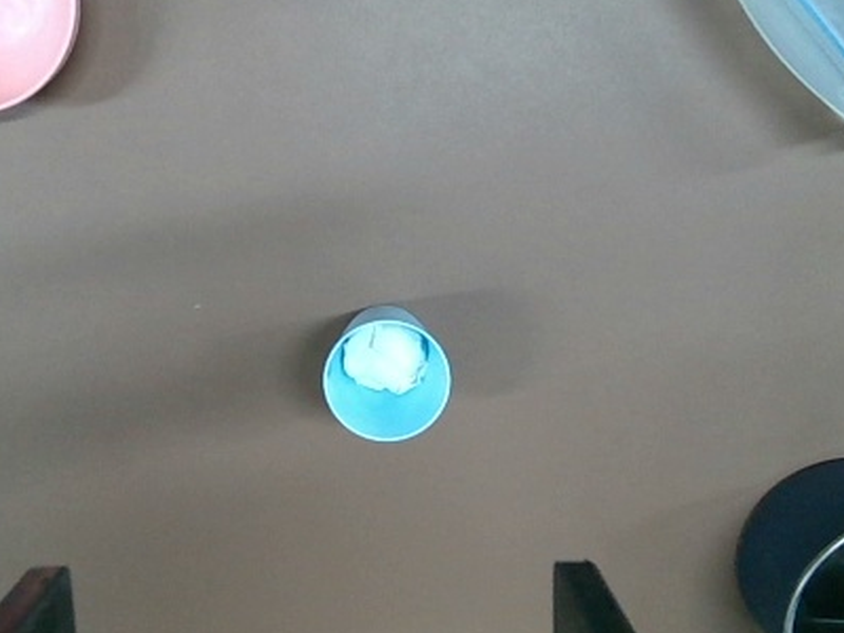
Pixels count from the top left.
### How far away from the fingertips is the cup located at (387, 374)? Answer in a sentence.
Right now, the cup located at (387, 374) is 39.9 cm from the gripper tips.

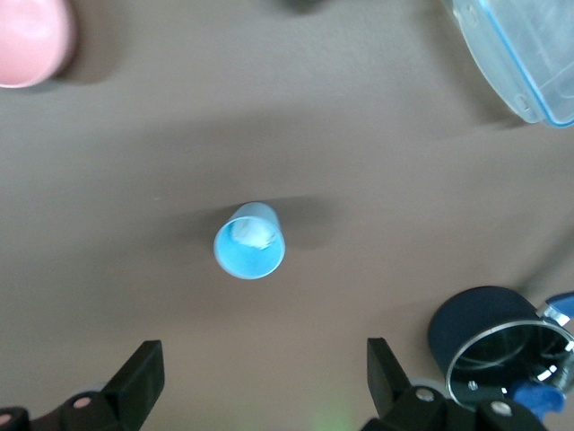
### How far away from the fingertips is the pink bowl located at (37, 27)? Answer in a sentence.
Right now, the pink bowl is 42.9 cm from the gripper tips.

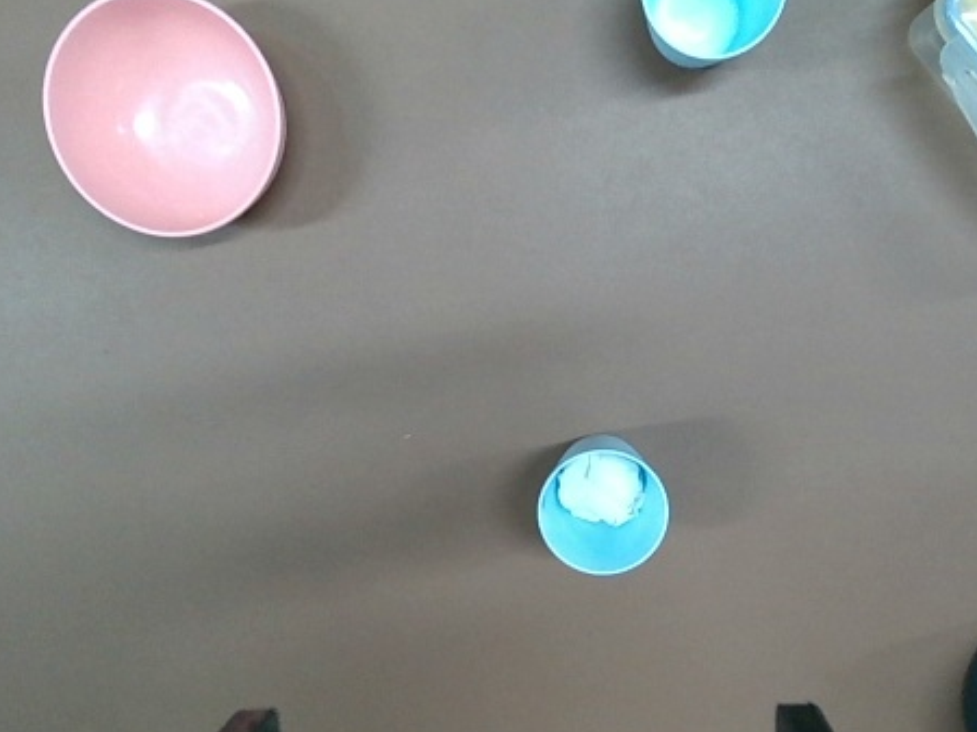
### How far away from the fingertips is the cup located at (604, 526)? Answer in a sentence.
Right now, the cup located at (604, 526) is 39.7 cm from the gripper tips.

